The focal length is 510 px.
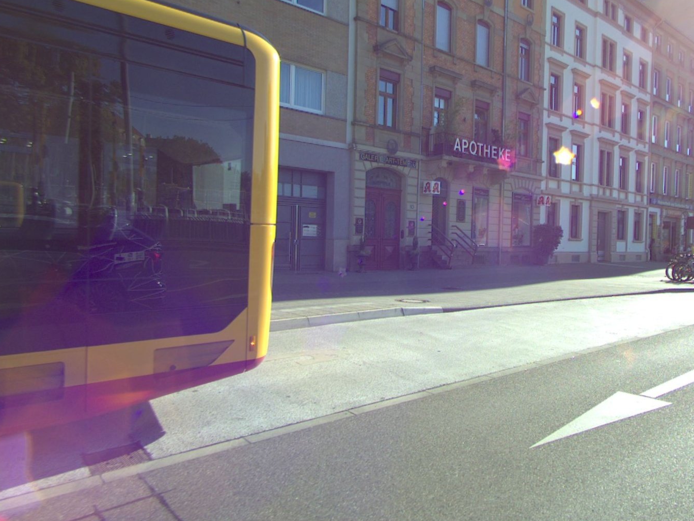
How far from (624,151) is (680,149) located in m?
9.45

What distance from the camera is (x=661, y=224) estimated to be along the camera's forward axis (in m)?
36.7

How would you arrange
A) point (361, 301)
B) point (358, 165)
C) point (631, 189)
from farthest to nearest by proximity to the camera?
point (631, 189), point (358, 165), point (361, 301)

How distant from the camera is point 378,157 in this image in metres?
19.6

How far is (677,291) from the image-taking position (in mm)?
13990

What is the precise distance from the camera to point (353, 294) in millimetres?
11282

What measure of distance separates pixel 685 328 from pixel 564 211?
70.0 feet

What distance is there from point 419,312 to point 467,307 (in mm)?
1387

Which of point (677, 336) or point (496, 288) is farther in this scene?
point (496, 288)

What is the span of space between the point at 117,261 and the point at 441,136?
1864cm

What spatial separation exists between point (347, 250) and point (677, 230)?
3347 centimetres

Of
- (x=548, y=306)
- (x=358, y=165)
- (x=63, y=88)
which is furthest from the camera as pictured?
(x=358, y=165)

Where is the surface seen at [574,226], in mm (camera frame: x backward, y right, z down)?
(-29548, 13475, -1909)

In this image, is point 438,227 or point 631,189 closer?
point 438,227

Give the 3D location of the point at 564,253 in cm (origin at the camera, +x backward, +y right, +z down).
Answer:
(-2844, 1235, -37)

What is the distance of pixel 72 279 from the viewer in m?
3.59

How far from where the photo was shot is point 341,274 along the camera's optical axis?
1717 centimetres

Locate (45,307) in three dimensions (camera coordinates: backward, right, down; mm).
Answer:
(-3523, -1988, 298)

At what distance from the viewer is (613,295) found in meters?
12.6

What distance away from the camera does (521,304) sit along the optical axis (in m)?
10.9

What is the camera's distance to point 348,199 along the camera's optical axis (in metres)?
19.2

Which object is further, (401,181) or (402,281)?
(401,181)

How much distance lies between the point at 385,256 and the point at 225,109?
16630 mm
